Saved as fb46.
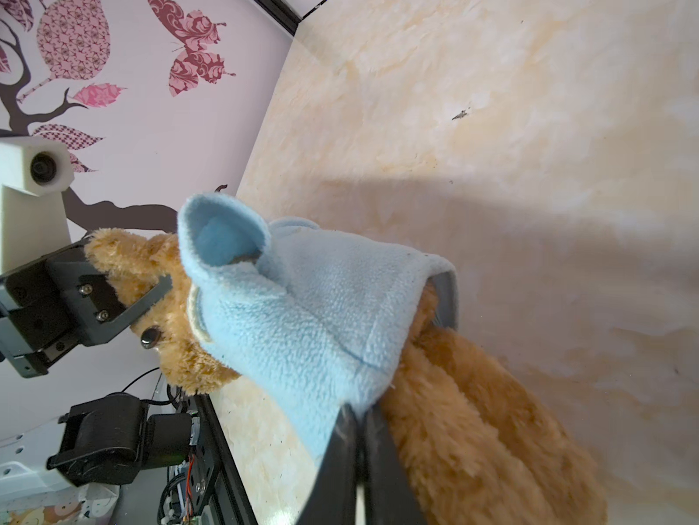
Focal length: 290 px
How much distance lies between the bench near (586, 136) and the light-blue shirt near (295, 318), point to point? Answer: 19.9 cm
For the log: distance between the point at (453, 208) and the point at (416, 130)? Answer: 9.9 cm
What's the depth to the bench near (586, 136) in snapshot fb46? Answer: 17.1 cm
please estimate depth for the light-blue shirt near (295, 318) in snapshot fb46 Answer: 10.0 cm
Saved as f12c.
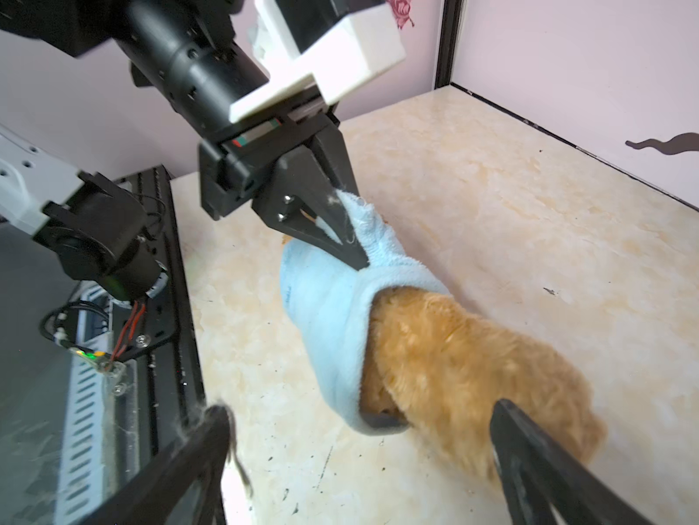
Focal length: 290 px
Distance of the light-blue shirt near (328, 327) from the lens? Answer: 18.9 cm
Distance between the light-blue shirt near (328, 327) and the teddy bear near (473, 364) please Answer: 9.0 cm
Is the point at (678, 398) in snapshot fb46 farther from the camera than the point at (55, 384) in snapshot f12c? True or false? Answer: false
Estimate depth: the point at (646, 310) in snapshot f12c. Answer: 33.8 cm
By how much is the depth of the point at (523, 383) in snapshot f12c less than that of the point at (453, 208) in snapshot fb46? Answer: 11.1 cm
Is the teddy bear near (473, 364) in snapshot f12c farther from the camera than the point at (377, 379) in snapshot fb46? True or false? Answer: true
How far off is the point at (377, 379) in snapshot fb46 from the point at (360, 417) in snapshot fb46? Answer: 1.0 cm
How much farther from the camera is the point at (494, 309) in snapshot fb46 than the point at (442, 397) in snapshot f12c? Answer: 5.3 cm
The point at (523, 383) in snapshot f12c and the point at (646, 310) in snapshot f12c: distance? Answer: 35.5 cm
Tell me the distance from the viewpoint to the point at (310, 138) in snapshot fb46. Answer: 45.6 cm
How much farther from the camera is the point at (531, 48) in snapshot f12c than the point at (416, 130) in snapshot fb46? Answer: 29.1 cm
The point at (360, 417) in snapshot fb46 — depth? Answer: 8.3 cm
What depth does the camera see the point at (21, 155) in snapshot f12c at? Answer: 28.0 cm
